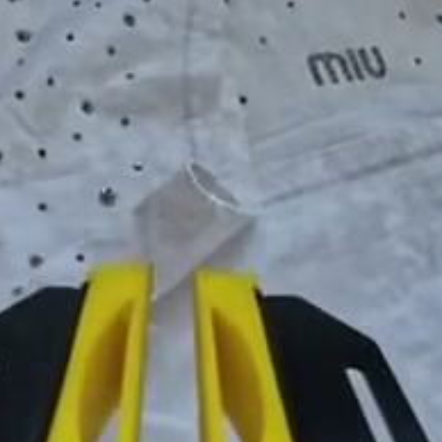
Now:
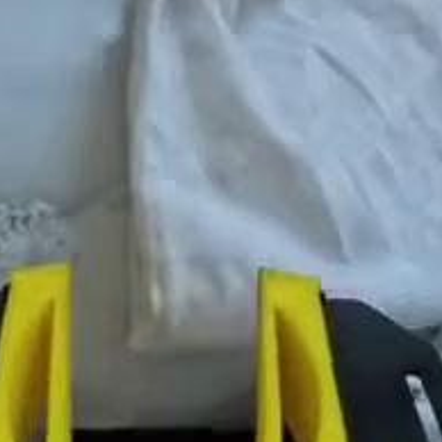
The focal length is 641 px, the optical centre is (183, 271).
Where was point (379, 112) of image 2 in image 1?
out of view
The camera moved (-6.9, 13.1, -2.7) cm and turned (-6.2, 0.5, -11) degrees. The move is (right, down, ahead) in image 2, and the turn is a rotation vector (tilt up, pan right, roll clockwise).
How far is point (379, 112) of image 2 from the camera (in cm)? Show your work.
In image 1: out of view, so can't triangulate
Depth by eye ≈ 25.6 cm
